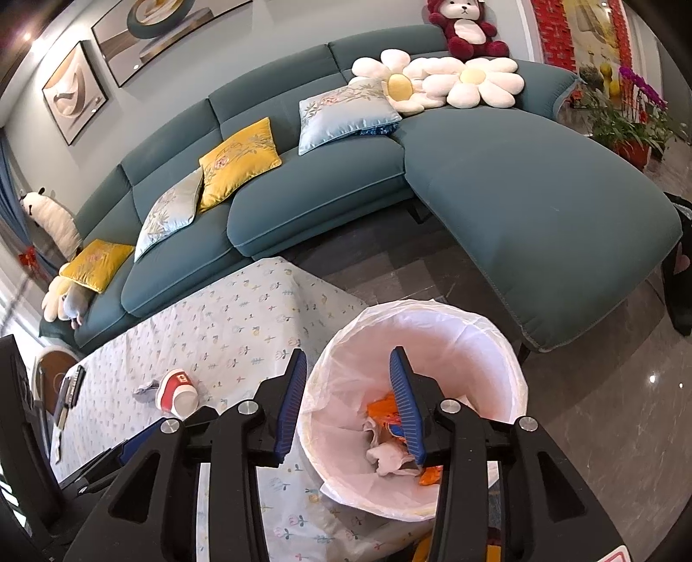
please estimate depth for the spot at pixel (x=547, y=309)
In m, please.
The camera is 0.370m from the spot at pixel (x=547, y=309).

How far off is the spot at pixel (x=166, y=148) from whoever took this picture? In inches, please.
About 44.6in from the camera.

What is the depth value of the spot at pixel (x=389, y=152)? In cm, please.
It's 85.6cm away.

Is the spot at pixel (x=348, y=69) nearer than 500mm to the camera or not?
No

